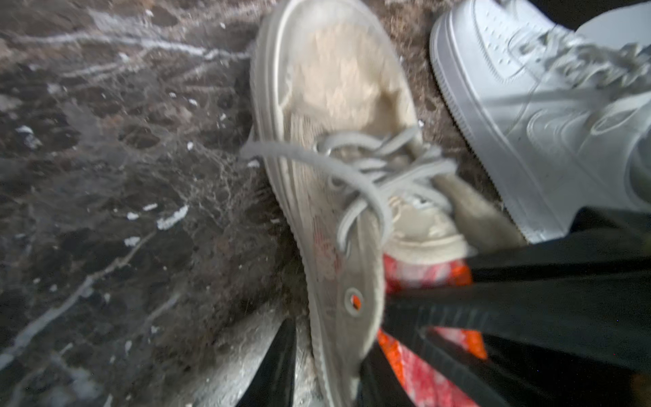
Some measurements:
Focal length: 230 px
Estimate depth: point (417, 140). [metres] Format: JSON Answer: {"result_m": 0.107}
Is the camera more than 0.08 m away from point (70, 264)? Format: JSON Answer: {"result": true}
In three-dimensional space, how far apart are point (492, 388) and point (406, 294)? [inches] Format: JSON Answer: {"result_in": 1.4}
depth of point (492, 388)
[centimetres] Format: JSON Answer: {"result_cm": 7.4}
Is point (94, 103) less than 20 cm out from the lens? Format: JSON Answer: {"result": true}
